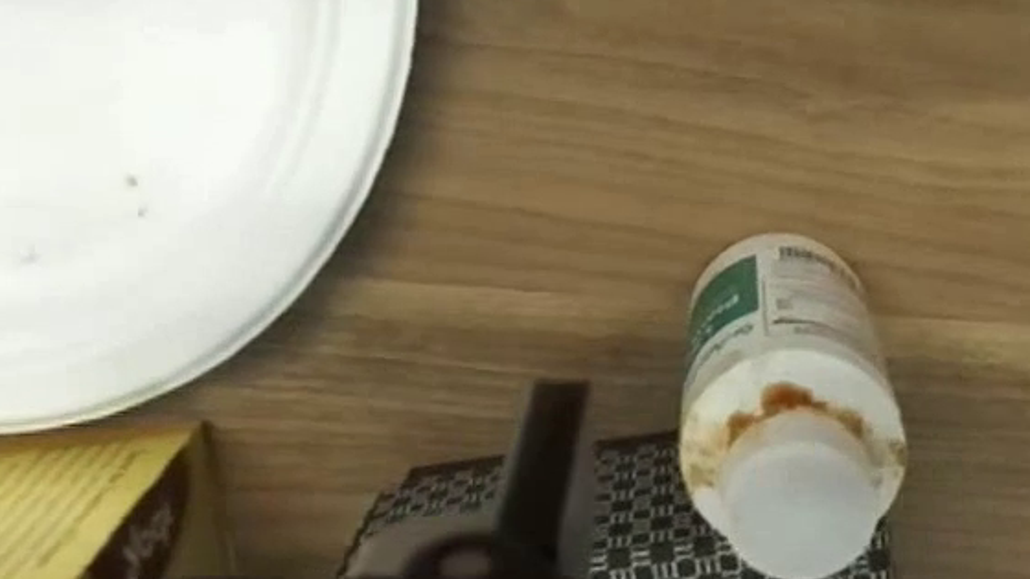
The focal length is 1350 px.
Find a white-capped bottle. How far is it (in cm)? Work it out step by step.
Location: (791, 418)
Endpoints: (683, 407), (896, 407)
Span in the image = 896 - 683 = 213 px
Actual span ≈ 3.9 cm
Distance from the camera = focal length × actual span / span in the image = 1350 × 3.9 / 213 = 24.7 cm
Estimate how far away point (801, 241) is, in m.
0.306
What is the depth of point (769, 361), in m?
0.243
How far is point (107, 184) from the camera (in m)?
0.311
